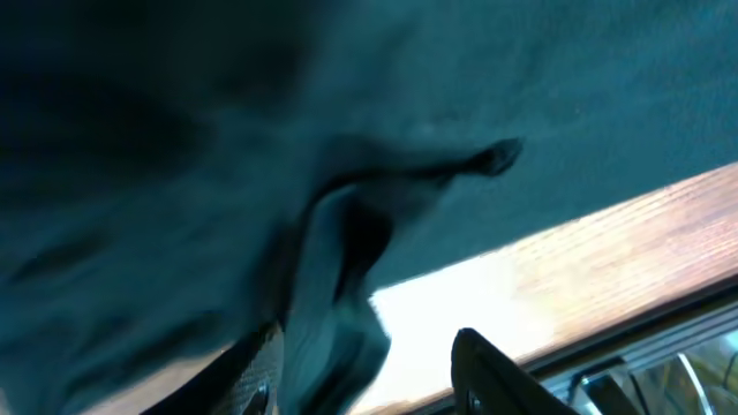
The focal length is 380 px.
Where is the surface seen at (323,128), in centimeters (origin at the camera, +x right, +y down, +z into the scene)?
(-1.6, -2.8, 13.1)

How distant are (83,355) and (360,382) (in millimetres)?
132

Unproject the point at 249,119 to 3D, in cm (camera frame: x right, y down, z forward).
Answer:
(-3.9, -2.9, 12.2)

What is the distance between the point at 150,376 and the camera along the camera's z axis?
188 millimetres

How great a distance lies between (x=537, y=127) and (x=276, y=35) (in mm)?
106

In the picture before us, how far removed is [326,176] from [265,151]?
1.00 inches

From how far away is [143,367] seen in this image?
18.1 centimetres

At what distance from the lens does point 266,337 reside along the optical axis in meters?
0.08

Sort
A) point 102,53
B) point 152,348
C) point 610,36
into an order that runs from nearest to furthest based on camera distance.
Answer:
point 102,53
point 610,36
point 152,348

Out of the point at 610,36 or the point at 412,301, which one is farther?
the point at 412,301

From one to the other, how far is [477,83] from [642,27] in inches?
2.52

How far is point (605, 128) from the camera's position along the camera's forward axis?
164mm

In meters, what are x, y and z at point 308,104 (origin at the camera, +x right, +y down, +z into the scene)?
(-0.020, -0.034, 0.124)

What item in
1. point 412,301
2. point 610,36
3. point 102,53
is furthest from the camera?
point 412,301

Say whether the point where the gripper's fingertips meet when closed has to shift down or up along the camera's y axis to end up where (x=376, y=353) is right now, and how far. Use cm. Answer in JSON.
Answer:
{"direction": "down", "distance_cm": 4.5}

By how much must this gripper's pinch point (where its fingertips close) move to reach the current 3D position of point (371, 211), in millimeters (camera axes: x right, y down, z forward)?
(2, -32, 58)

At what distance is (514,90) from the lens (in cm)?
13.5

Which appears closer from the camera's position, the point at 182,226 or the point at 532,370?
the point at 182,226

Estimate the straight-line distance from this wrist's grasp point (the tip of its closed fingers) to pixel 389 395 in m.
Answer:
0.21

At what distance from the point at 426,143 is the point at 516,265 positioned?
0.12m

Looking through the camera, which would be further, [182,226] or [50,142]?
[182,226]

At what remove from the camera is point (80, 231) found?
0.13 meters

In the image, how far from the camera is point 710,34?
5.74 inches

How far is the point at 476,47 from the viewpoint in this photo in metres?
0.12

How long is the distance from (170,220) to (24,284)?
0.06 m

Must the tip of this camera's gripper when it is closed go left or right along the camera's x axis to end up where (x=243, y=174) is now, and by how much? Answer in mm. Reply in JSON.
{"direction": "left", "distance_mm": 44}

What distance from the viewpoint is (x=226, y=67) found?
0.364 feet
